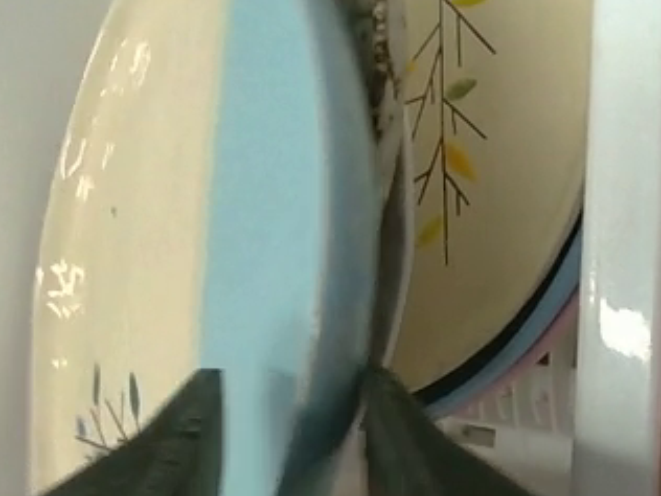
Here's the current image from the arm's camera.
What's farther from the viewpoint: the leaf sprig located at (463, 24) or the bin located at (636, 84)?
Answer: leaf sprig
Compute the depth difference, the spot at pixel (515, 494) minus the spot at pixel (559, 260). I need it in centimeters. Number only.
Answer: -11.7
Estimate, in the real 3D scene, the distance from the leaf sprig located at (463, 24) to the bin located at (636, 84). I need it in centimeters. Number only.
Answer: 12.1
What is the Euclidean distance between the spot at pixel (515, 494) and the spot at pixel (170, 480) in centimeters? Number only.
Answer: 3.8
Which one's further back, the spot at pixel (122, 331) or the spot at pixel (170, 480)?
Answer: spot at pixel (122, 331)
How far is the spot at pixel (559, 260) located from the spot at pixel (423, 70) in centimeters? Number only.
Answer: 7.3
